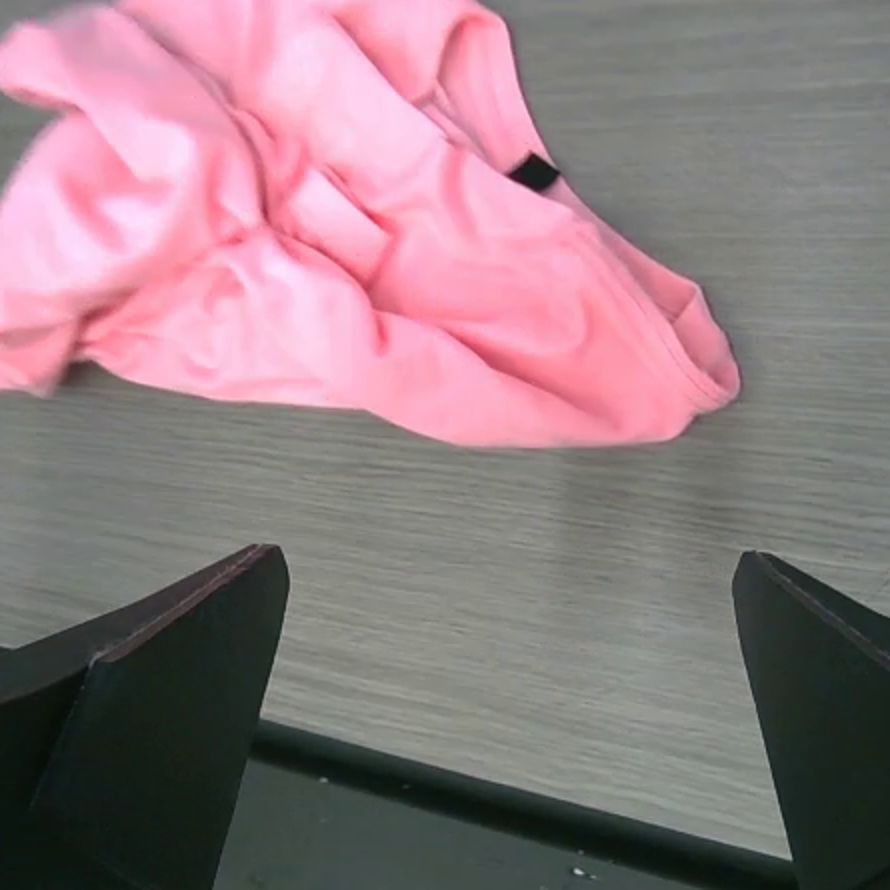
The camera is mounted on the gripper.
Prompt: Are my finger tips less than 100mm off from the pink cloth at [265, 209]? (Y/N)
Response: N.

